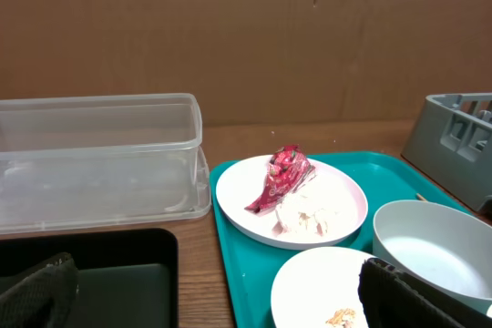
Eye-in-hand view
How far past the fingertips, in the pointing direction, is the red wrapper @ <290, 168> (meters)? 0.291
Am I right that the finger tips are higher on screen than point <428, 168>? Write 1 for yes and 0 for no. 0
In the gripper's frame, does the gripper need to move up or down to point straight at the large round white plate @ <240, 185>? down
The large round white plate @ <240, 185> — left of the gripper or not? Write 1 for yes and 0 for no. 0
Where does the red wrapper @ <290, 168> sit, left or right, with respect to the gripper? right
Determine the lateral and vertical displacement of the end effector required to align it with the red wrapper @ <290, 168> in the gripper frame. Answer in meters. 0.096 right, 0.110 down
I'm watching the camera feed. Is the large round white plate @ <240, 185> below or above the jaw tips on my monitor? above
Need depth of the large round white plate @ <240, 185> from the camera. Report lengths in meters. 0.411
